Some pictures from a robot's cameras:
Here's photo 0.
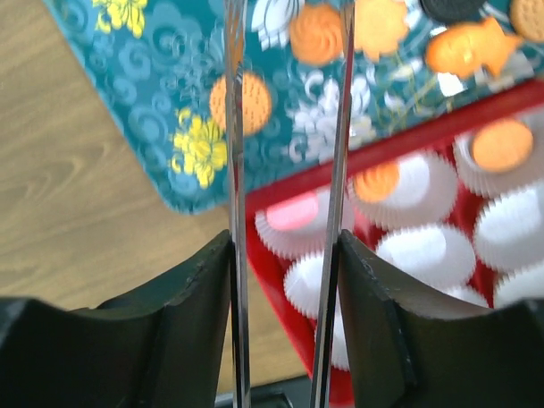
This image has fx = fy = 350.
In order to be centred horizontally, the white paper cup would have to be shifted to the left.
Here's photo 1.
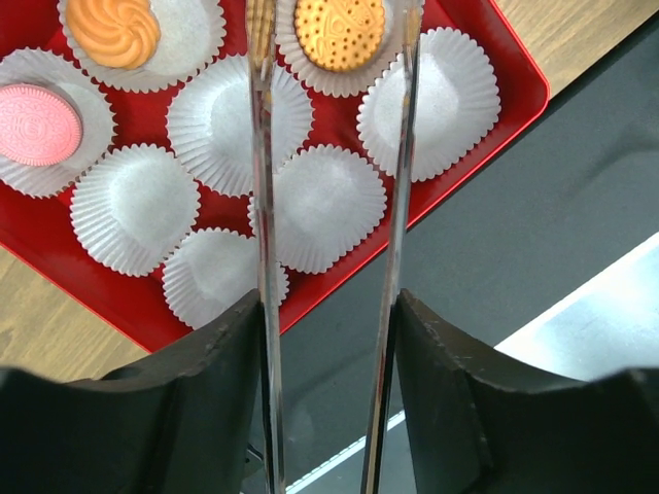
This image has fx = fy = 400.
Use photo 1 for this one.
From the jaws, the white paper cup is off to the left as seen in the photo.
